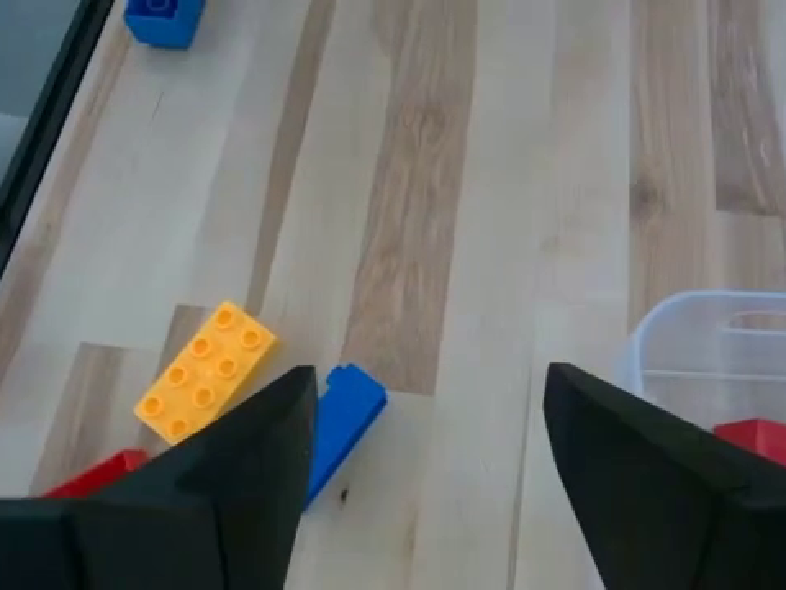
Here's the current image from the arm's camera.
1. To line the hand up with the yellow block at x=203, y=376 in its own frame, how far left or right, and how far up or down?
90 mm left; 59 mm down.
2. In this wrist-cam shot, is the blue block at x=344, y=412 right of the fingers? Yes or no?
No.
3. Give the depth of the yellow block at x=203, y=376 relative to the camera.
About 234 mm.
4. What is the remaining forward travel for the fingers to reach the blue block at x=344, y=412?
About 89 mm.
